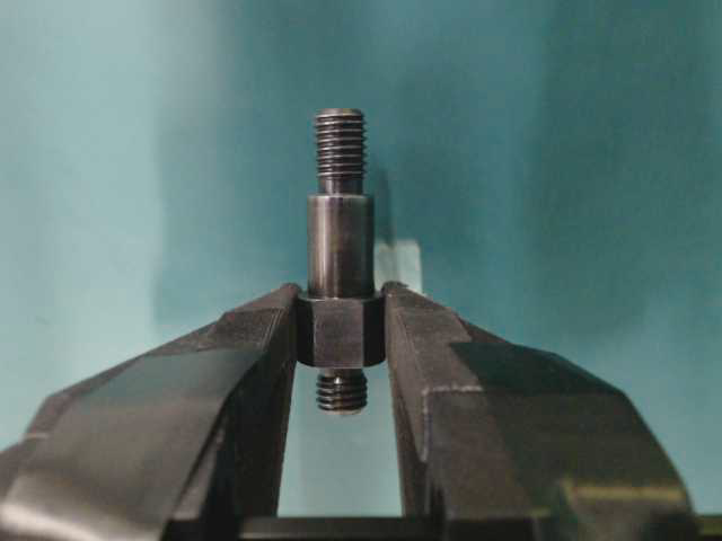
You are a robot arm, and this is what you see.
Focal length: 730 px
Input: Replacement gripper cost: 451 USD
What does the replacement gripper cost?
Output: 451 USD
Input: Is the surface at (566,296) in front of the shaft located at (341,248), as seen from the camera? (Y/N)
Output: N
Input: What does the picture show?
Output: Two dark gripper jaws hold a metal part with threaded ends above a blue-green surface.
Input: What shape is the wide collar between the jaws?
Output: Hexagonal, like a nut
